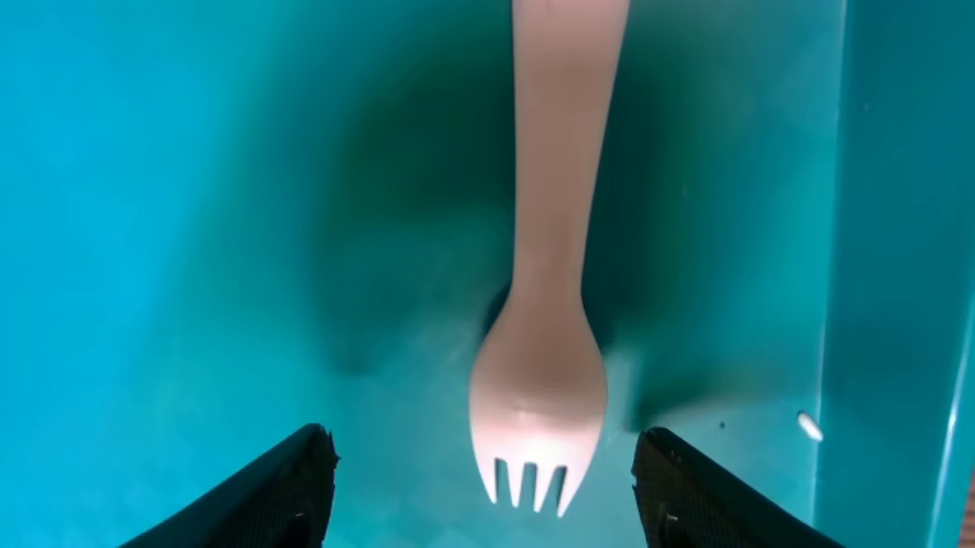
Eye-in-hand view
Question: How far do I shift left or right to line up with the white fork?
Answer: Right: 1.1 centimeters

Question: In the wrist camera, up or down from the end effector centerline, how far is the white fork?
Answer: Up: 1.6 centimeters

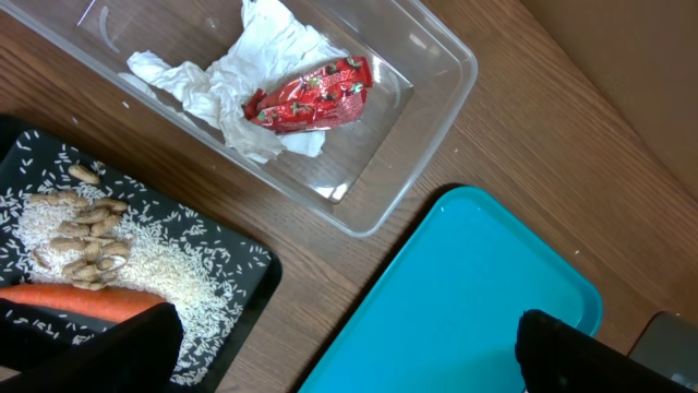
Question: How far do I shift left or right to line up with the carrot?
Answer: Left: 21.7 centimeters

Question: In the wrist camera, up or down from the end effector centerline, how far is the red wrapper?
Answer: Up: 1.1 centimeters

